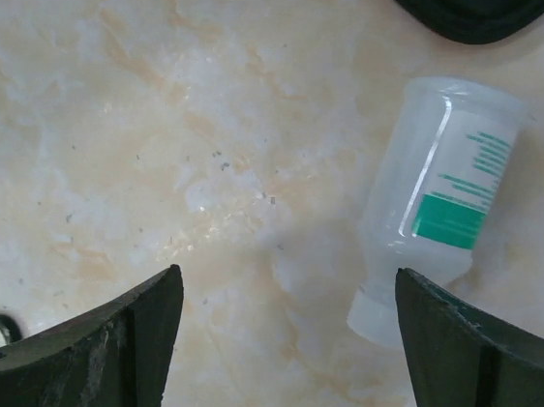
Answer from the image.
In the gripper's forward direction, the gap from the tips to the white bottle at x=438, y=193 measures 1.8 centimetres.
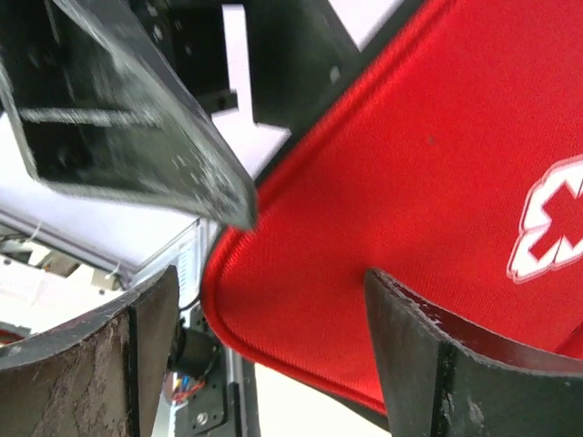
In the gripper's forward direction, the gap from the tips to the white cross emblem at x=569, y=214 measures 2.4 centimetres.
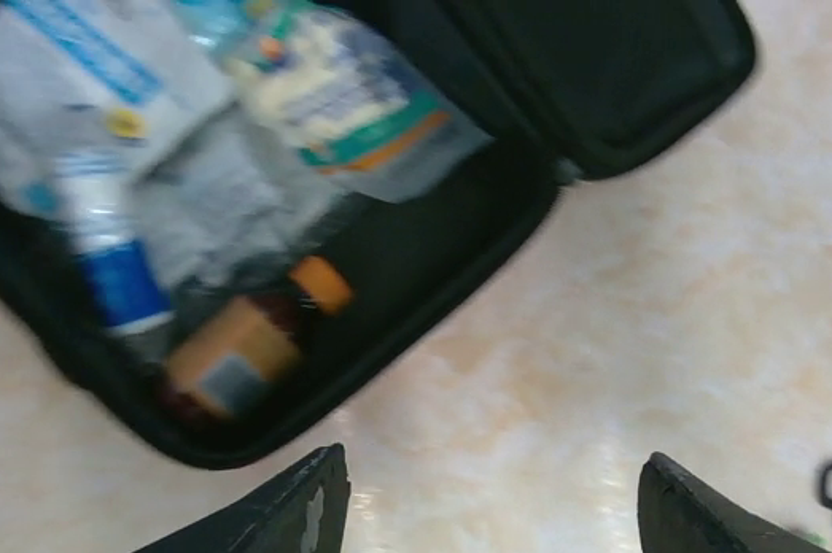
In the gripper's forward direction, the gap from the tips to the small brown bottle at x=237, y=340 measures 13.6 centimetres.
